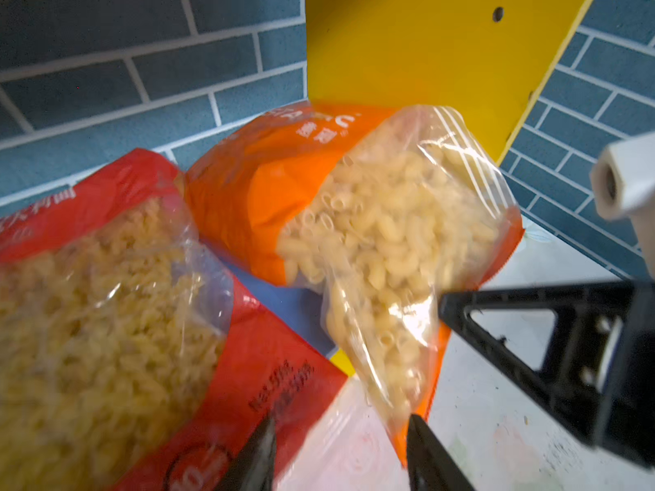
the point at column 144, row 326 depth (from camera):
12.1 centimetres
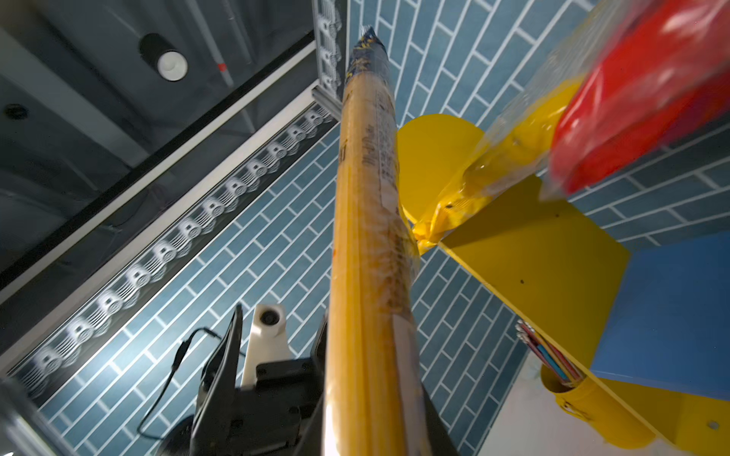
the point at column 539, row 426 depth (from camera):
51.2 centimetres
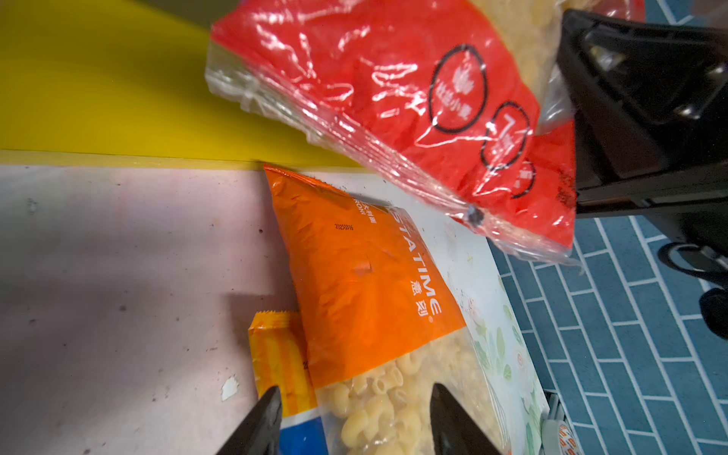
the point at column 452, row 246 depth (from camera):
42.9 centimetres
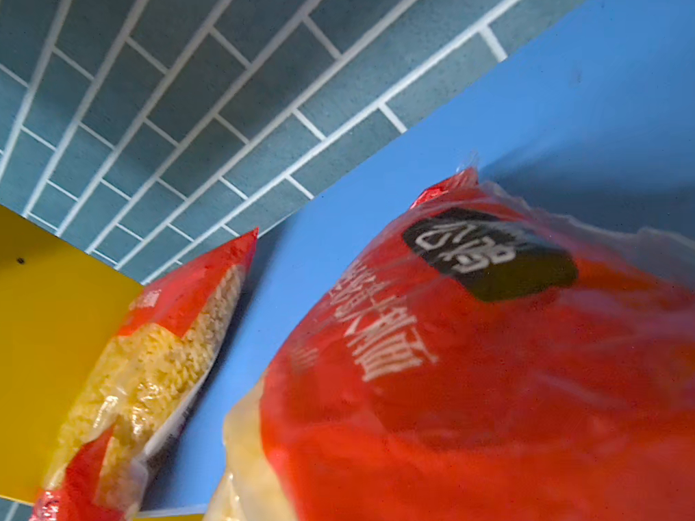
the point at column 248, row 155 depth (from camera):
45.7 centimetres
